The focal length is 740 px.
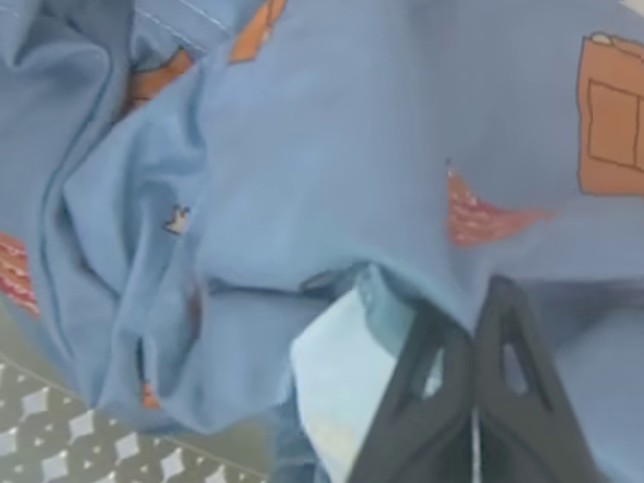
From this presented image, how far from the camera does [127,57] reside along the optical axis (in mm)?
156

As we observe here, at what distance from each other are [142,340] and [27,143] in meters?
0.045

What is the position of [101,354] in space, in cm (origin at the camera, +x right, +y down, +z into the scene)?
(-4.3, 2.2, 16.2)

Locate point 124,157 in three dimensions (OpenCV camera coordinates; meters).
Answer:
(-0.037, -0.016, 0.152)

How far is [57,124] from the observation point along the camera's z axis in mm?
156

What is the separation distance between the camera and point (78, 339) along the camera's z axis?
161mm

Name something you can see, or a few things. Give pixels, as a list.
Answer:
- blue cloth (375, 136)

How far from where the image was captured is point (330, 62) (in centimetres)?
11.2

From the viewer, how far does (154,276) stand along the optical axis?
15.7cm

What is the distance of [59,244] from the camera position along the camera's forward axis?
0.159 meters

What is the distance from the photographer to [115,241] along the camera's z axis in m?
0.155

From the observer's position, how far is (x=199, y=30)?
0.153 m
